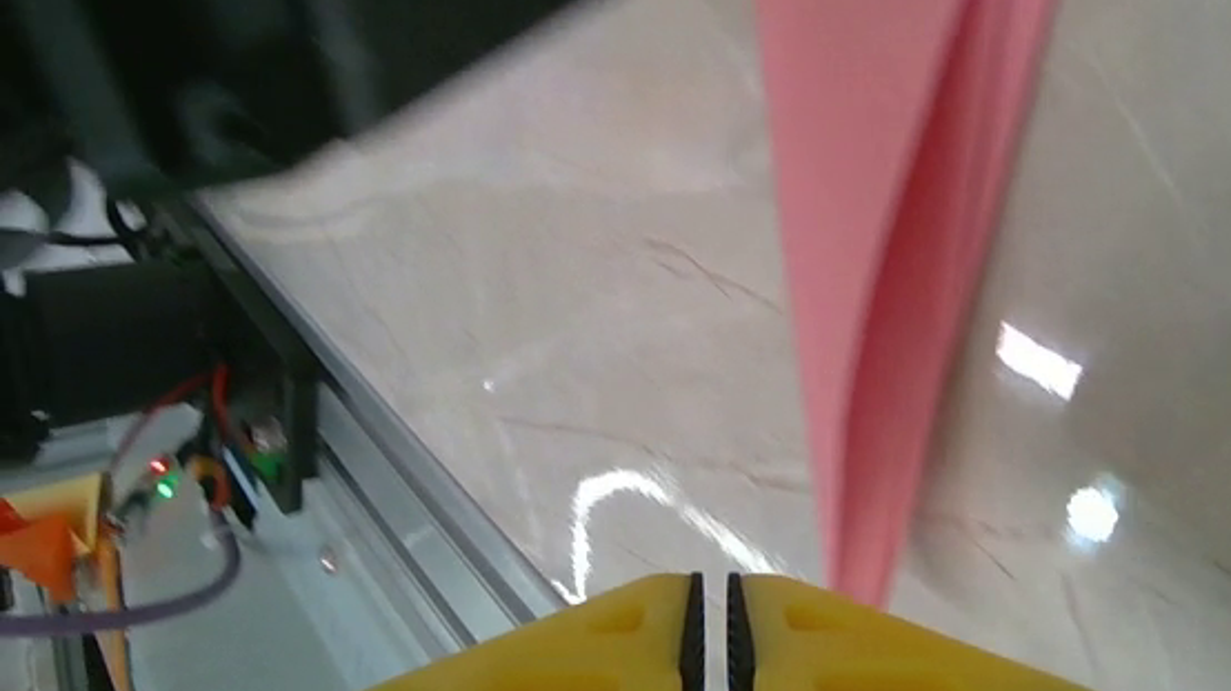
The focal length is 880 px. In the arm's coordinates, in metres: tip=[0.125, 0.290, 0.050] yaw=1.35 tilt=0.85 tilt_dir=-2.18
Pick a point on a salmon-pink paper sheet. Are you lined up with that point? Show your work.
Salmon-pink paper sheet: at (901, 16)
Going straight down, the gripper lands at: (940, 498)
Offset right in the picture ≈ -0.008 m
Offset up in the picture ≈ 0.066 m
Picture right, in the arm's axes = (cos(yaw), sin(yaw)) = (cos(1.35), sin(1.35)) = (0.219, 0.976)
Picture up, in the arm's axes = (-sin(yaw), cos(yaw)) = (-0.976, 0.219)
Move = offset right × picture right + offset up × picture up = -0.008 × (0.219, 0.976) + 0.066 × (-0.976, 0.219) = (-0.066, 0.007) m
New position = tip + move = (0.125, 0.290) + (-0.066, 0.007) = (0.059, 0.297) m
Distance to move = √((-0.066)² + 0.007²) = 0.066 m
Lined up (within 0.02 m)? 0.066 ≥ 0.02, so no
